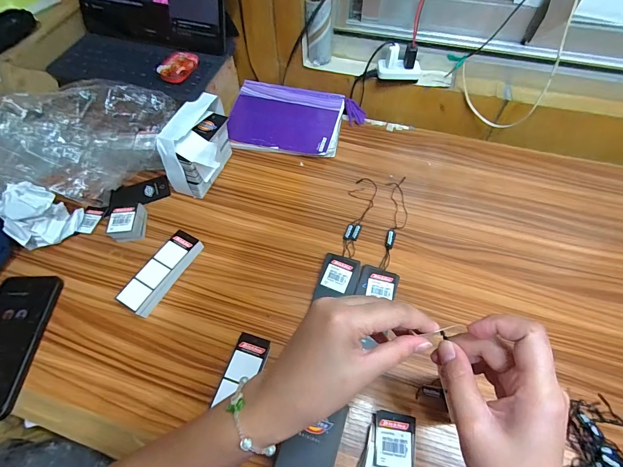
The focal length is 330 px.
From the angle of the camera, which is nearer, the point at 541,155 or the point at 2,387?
the point at 2,387

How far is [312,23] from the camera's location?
0.55 m

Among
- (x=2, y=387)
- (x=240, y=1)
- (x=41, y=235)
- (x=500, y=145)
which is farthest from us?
(x=500, y=145)

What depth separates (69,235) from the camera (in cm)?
49.1

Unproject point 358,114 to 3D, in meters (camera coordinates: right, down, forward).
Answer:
(0.088, -0.225, 0.619)

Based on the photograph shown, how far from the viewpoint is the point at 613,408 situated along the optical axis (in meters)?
0.37

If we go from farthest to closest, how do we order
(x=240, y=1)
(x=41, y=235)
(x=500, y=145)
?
(x=500, y=145)
(x=240, y=1)
(x=41, y=235)

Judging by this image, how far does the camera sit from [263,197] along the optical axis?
544mm

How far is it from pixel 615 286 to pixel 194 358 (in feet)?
1.86

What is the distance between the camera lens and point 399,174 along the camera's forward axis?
1.810ft

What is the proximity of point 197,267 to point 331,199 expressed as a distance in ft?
0.76

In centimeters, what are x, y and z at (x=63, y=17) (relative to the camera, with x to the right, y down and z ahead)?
(-42.9, -37.4, 56.8)

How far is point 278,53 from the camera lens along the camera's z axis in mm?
604

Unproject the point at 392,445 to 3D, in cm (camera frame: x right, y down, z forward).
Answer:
(8.3, 21.7, 33.6)

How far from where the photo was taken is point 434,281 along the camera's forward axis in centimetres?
44.7

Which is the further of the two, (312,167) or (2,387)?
(312,167)

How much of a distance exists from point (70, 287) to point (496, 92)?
722mm

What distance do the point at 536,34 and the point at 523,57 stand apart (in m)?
0.05

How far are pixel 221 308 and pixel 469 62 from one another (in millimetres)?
610

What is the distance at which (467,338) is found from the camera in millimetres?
229

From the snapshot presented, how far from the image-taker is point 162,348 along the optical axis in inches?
16.23

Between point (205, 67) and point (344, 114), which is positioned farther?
point (344, 114)

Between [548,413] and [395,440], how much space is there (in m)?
0.20
